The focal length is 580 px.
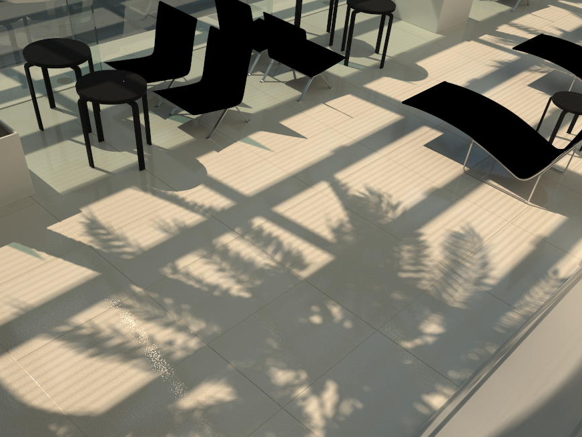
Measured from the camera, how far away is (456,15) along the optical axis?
34.3ft

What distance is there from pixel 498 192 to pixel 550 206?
57cm

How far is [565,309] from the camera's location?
50.4 inches

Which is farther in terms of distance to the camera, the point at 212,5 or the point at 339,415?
the point at 212,5

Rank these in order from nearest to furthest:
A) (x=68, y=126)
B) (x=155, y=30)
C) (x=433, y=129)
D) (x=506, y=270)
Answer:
(x=506, y=270) < (x=68, y=126) < (x=433, y=129) < (x=155, y=30)

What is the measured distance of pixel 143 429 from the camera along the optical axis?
3786 mm

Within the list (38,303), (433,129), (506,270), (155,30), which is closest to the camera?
(38,303)

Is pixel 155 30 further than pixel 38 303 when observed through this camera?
Yes

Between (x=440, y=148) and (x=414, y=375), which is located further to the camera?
(x=440, y=148)

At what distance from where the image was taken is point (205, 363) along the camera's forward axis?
429 centimetres

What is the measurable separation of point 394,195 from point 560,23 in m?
6.86

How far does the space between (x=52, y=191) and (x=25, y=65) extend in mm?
1417

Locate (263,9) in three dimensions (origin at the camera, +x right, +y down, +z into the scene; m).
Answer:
(-0.40, -2.93, 9.05)

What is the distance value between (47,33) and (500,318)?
5857 mm

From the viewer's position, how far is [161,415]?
153 inches

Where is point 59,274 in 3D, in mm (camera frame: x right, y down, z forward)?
(-1970, 476, 4936)

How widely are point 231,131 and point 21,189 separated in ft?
8.14

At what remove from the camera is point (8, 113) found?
701 centimetres

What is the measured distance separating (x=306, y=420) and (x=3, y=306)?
259 centimetres

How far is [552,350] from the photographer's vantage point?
759 mm

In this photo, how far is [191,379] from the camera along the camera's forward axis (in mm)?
4157

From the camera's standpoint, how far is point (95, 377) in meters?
4.11

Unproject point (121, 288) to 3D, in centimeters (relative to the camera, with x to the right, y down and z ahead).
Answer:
(-142, 59, 486)
